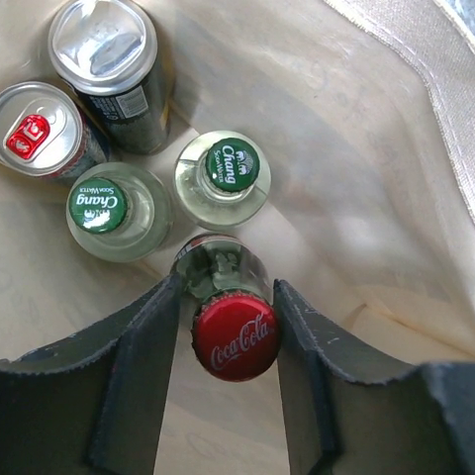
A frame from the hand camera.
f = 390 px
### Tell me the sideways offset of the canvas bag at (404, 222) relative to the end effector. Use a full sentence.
The arm's lateral step to align the jaws with the canvas bag is 9.9 centimetres right.

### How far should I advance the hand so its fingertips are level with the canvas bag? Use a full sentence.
In the gripper's forward direction, the gap from the tips to the canvas bag measures 7.0 centimetres.

